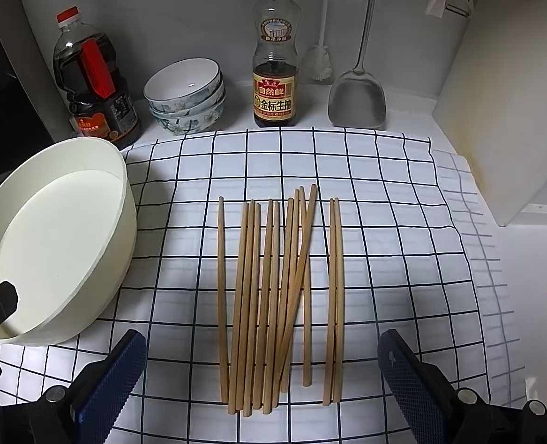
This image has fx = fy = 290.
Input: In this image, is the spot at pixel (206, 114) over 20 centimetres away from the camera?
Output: Yes.
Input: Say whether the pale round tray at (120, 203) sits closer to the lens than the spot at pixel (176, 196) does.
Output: Yes.
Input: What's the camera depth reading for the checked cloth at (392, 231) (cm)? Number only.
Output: 33.6
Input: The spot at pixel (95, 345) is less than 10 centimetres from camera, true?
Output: No.
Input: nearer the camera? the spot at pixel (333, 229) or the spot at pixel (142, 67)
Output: spot at pixel (333, 229)
